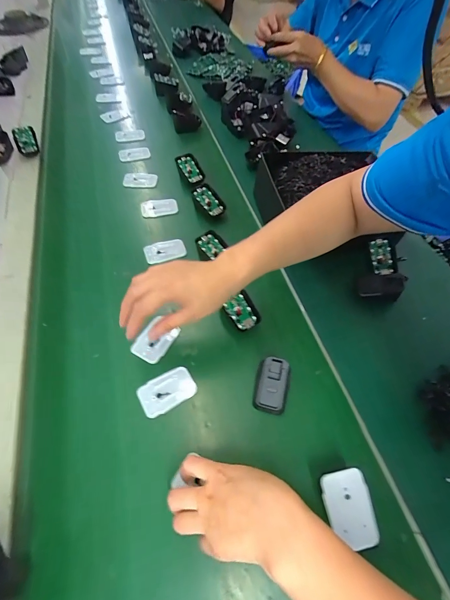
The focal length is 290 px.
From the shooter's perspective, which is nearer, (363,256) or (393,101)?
(363,256)

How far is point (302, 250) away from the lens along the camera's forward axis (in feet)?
1.185

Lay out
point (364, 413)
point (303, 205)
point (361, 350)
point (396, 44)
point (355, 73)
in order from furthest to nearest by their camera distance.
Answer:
point (355, 73), point (396, 44), point (361, 350), point (364, 413), point (303, 205)

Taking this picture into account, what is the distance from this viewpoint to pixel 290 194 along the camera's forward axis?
18.98 inches

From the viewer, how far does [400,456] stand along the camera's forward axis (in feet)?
1.299

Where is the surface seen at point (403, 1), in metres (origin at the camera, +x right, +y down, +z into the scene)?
(0.392, -0.656, 0.642)

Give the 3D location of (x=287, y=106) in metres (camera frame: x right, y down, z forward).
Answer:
(0.166, -0.509, 0.770)

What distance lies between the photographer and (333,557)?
198mm

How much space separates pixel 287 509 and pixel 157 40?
1.330m

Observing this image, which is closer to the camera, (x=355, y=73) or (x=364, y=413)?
(x=364, y=413)

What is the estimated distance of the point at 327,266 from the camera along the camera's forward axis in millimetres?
510

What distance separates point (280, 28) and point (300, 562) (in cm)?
97.7

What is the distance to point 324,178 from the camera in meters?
0.521

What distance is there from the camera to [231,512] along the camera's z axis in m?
0.248

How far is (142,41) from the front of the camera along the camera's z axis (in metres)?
0.992

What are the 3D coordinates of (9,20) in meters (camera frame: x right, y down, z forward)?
(-0.763, -0.991, 1.034)

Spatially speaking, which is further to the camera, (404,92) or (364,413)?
(404,92)

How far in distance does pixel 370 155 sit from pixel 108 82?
790mm

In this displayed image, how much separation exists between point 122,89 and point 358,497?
107.4 centimetres

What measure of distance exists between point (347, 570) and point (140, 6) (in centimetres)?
180.0

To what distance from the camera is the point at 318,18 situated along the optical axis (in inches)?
33.98

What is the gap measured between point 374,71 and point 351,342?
666 mm

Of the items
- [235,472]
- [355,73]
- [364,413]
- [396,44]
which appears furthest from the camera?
[355,73]
